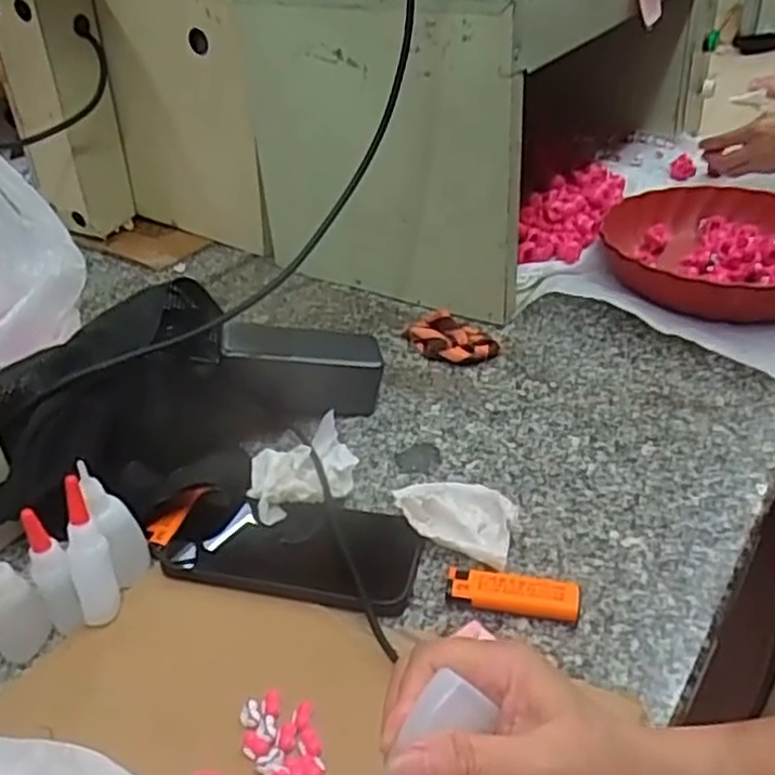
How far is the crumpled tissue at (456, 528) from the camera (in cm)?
53.5
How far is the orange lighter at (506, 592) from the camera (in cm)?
48.1
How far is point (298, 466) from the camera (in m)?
0.558
